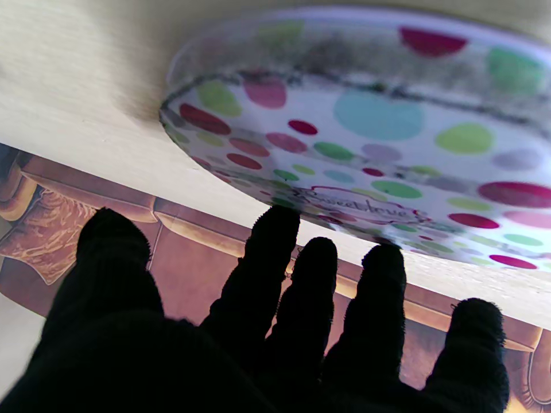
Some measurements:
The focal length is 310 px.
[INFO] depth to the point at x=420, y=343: 56.6 cm
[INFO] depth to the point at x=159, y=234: 70.2 cm
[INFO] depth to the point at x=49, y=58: 9.9 cm
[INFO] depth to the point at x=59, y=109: 15.6 cm
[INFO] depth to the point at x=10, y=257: 71.6 cm
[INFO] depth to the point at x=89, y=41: 8.1 cm
